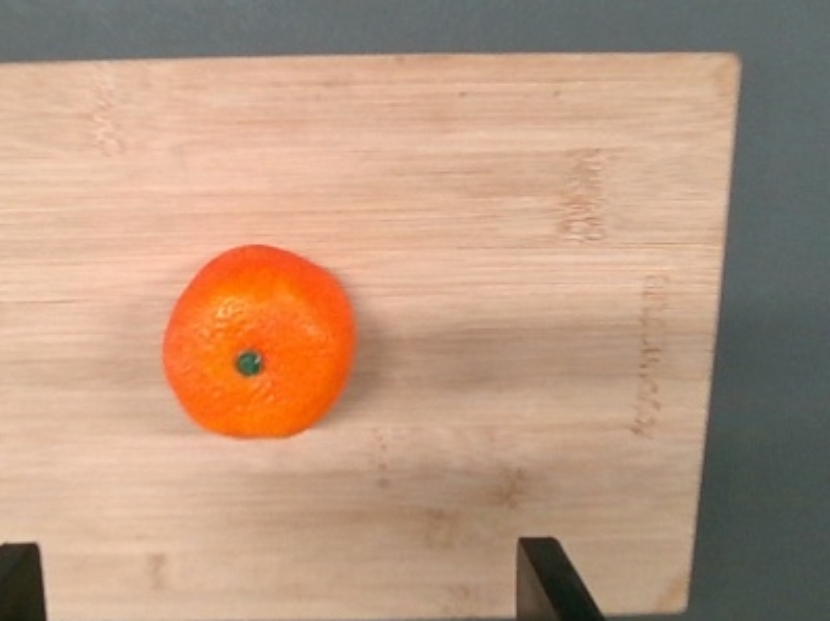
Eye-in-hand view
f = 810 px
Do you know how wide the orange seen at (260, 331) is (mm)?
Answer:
66 millimeters.
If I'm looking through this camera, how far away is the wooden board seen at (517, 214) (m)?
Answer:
0.315 meters.
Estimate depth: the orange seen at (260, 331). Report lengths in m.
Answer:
0.273 meters.
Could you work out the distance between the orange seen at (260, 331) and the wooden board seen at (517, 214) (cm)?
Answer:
11.3 centimeters.
